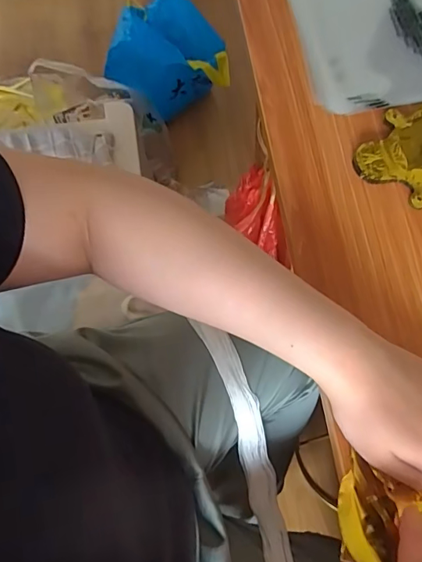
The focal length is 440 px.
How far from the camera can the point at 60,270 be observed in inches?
13.38

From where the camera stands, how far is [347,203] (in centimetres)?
38.7

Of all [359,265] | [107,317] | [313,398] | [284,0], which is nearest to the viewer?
[359,265]

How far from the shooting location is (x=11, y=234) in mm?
290

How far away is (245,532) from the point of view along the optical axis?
52.0 cm

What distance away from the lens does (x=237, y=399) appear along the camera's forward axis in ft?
1.793

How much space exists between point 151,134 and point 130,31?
0.336 meters

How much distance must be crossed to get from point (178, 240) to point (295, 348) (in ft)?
0.366

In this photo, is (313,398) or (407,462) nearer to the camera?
(407,462)

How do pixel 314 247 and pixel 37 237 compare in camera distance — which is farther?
pixel 314 247

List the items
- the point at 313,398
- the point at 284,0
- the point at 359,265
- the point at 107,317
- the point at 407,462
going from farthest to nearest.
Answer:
the point at 107,317, the point at 313,398, the point at 284,0, the point at 359,265, the point at 407,462

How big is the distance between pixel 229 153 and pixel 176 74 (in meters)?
0.784

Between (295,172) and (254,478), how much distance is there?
406 millimetres

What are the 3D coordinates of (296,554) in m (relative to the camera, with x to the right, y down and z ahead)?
(0.106, 0.337, 0.503)

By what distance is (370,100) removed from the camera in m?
0.423

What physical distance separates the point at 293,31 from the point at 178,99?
3.014 ft

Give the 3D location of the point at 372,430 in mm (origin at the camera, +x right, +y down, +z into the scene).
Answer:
(111, 103, 279)

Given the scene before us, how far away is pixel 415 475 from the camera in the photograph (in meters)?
0.277

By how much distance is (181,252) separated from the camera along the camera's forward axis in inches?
12.46

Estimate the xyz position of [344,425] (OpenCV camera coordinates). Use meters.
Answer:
(0.095, 0.103, 0.291)

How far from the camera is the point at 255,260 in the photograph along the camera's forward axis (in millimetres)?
315

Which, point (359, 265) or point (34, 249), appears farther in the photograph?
point (359, 265)

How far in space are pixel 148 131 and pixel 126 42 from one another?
316 millimetres
